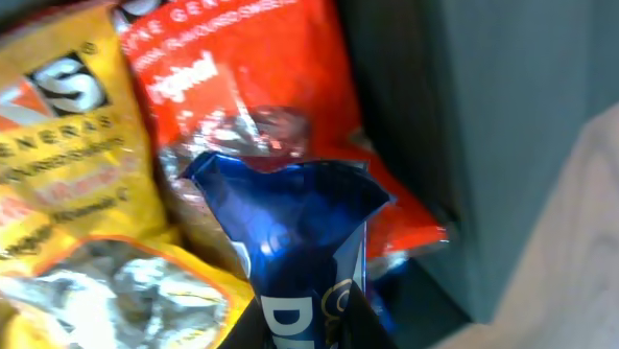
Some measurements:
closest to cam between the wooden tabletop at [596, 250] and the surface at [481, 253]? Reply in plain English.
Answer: The surface at [481, 253] is in front.
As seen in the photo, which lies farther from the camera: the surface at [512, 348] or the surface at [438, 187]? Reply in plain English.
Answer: The surface at [512, 348], it's more distant.
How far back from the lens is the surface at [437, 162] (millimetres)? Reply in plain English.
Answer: 122 millimetres from the camera.
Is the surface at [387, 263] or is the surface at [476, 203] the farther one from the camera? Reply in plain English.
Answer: The surface at [387, 263] is further away.
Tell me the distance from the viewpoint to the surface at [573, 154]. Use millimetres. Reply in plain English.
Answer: It's roughly 266 millimetres from the lens.
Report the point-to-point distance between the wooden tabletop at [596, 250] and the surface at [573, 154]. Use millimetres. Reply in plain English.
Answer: It comes to 156 millimetres.
